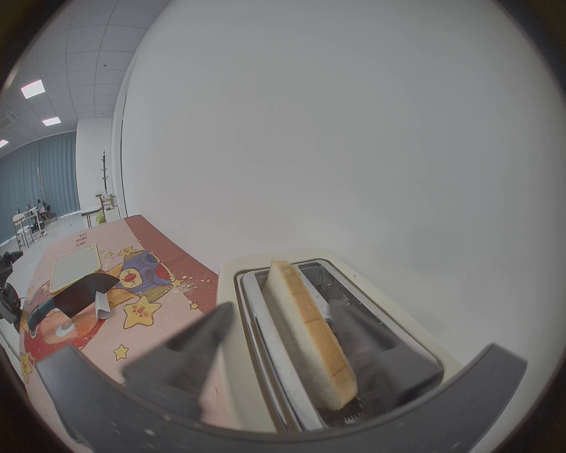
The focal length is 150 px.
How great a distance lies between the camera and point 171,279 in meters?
0.305

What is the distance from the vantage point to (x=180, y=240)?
0.423 meters

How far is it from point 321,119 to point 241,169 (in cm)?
13.8

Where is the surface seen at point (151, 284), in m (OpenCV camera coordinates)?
(-0.306, 0.136, 0.273)

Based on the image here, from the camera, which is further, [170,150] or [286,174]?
[170,150]

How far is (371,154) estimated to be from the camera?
13.5cm

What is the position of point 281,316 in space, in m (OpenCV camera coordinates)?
(-0.001, 0.061, 0.095)

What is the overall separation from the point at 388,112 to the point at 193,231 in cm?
43.6

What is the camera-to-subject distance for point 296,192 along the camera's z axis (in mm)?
190

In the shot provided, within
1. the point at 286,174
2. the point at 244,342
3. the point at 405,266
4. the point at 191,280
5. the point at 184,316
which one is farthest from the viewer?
the point at 191,280

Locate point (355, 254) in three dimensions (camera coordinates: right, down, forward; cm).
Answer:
(8.5, 3.3, 16.9)

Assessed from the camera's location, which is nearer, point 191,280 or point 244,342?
point 244,342

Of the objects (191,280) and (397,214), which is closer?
(397,214)

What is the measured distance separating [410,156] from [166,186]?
57.4 centimetres

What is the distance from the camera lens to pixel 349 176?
6.02 inches

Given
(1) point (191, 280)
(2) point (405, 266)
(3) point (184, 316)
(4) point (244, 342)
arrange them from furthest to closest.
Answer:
(1) point (191, 280) → (3) point (184, 316) → (2) point (405, 266) → (4) point (244, 342)

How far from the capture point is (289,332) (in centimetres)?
8.4

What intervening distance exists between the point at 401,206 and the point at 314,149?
113 mm

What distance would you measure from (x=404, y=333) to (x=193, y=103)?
0.497 metres

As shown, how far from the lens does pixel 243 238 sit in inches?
10.32

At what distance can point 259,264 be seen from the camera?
143 mm

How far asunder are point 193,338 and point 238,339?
0.026 meters

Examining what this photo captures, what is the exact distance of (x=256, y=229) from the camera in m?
0.240
